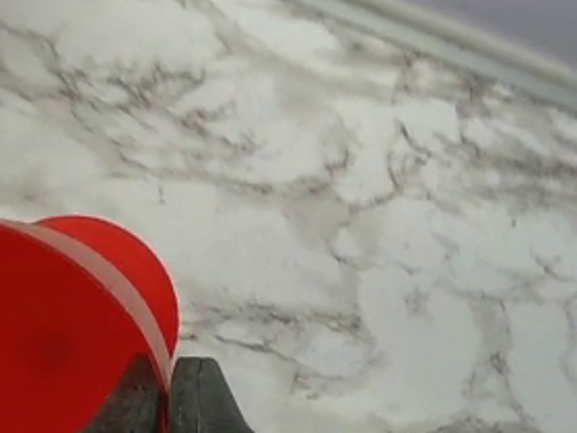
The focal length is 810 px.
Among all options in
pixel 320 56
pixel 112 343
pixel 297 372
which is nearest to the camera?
pixel 112 343

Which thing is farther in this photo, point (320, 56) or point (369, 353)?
point (320, 56)

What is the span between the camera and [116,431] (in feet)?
0.329

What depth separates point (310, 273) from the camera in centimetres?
48.3

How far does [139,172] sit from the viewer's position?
18.99 inches

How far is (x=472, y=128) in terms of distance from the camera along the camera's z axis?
536 mm

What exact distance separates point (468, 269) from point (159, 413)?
1.347 feet

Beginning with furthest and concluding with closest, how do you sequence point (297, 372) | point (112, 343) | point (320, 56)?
1. point (320, 56)
2. point (297, 372)
3. point (112, 343)

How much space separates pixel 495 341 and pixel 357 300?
0.284ft

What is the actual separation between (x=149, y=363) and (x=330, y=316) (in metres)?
0.351

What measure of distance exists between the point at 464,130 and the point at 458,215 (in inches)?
2.27

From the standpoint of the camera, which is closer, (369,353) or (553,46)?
(369,353)

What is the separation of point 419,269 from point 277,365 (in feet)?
0.350

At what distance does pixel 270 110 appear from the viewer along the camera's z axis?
51.3 cm

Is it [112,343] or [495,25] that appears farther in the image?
[495,25]

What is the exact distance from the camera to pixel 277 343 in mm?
466

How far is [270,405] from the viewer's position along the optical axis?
45.4cm

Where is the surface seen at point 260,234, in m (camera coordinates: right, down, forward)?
(-0.017, 0.011, 0.485)

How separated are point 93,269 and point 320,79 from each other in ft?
1.329

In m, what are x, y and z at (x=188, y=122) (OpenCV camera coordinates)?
(-0.062, -0.057, 0.499)

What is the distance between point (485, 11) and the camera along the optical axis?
1.807 feet

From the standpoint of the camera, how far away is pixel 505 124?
0.542 meters

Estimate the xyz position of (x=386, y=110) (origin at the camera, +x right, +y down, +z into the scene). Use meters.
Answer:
(0.061, -0.066, 0.528)
